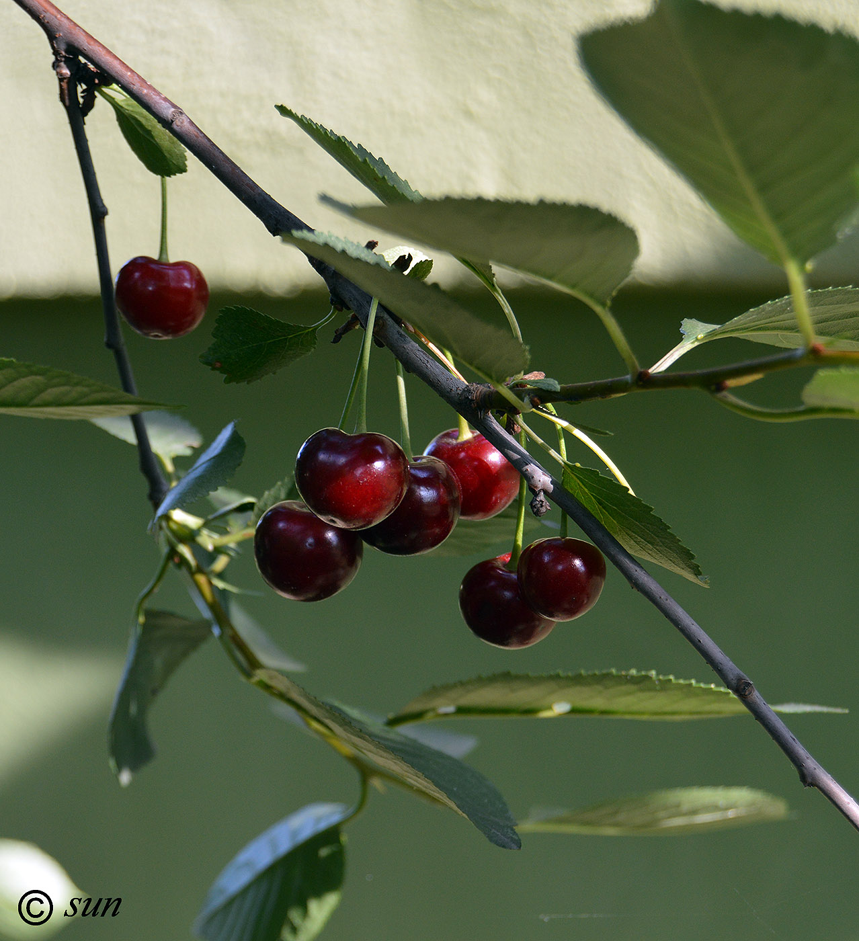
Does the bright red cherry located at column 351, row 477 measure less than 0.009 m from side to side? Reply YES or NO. NO
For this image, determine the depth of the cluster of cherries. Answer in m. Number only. 0.205
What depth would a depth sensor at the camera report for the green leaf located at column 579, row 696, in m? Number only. 0.231
